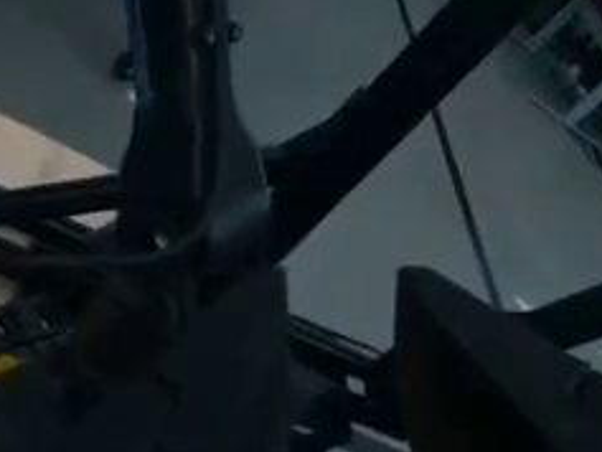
the spot at pixel x=397, y=237 vs the spot at pixel x=506, y=377 closest:
The spot at pixel x=506, y=377.
greater camera distance (the spot at pixel x=265, y=247, the spot at pixel x=466, y=158):
The spot at pixel x=466, y=158.
the spot at pixel x=92, y=372 z-depth:
1.5 ft.
measured depth of the spot at pixel x=514, y=151:
14.7 ft.
depth to the spot at pixel x=481, y=110:
14.9 ft.
real distance the spot at pixel x=481, y=110 to the spot at pixel x=397, y=237:
5.8 ft.
